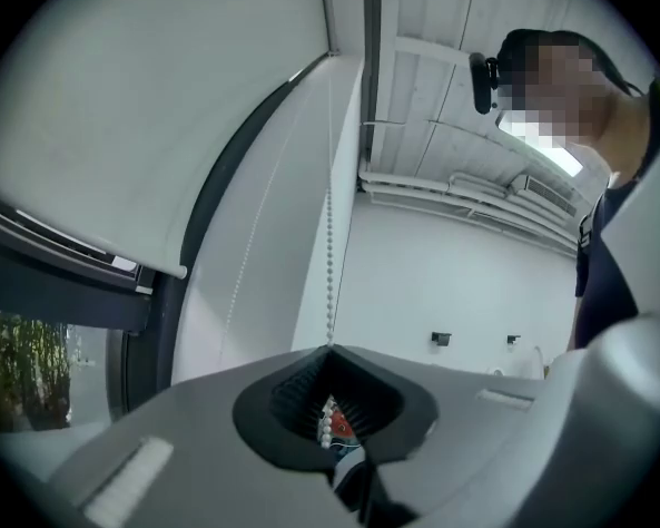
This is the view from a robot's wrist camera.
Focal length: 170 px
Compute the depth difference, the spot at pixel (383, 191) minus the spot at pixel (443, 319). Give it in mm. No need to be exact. The spot at pixel (383, 191) sits deeper in the scene than the spot at pixel (443, 319), by 241 mm.
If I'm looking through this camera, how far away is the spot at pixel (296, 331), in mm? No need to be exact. The spot at pixel (296, 331) sits 222 mm from the camera.
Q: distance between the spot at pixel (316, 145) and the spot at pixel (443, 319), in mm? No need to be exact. Straight-line distance, the spot at pixel (316, 145) to the spot at pixel (443, 319): 1940 mm.
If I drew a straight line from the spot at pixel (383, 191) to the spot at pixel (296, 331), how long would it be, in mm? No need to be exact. Measured point to point, the spot at pixel (383, 191) and the spot at pixel (296, 331) are 1938 mm apart.
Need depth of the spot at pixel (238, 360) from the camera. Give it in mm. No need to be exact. Measured from the camera, the spot at pixel (238, 360) is 213 mm away.
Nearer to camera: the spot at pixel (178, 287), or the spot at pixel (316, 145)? Looking at the spot at pixel (178, 287) and the spot at pixel (316, 145), what sits nearer the lens is the spot at pixel (178, 287).
